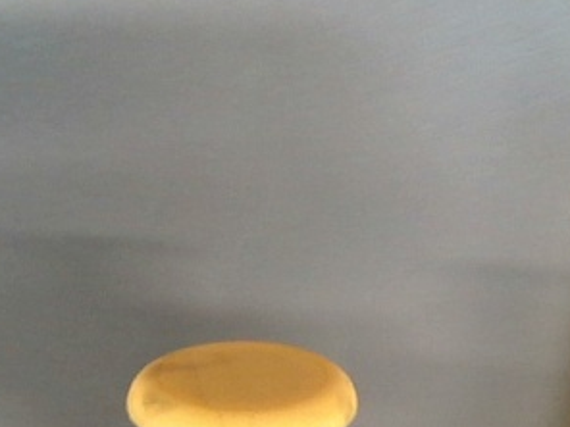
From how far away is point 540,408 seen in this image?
0.25 meters

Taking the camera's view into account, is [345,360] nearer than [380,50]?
No

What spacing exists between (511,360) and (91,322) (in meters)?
0.14

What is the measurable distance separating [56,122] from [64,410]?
101 mm

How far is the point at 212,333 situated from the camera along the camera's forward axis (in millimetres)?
248

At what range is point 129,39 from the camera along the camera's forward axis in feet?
0.74

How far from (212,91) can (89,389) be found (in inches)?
4.40

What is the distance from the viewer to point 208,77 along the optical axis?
0.747 feet

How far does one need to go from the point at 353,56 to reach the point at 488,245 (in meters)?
0.07

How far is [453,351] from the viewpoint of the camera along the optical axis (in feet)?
0.80

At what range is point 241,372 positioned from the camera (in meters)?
0.14

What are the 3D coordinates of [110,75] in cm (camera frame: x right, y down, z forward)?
(-5.3, -4.1, 22.9)

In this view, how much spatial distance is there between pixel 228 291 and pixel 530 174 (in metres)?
0.10

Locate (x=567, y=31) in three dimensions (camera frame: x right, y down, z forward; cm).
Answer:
(8.1, -5.2, 21.7)

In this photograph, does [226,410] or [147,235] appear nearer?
[226,410]

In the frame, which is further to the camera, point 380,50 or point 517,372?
point 517,372

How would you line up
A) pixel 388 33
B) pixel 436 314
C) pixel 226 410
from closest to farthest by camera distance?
pixel 226 410 < pixel 388 33 < pixel 436 314

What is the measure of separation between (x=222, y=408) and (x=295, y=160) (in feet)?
0.40

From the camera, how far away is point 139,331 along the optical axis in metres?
0.25

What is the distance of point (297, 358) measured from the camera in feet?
0.46

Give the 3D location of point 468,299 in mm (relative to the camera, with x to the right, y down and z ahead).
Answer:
(59, 28, 239)

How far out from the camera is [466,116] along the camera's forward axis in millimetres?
225

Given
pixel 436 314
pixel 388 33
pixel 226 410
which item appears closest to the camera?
pixel 226 410
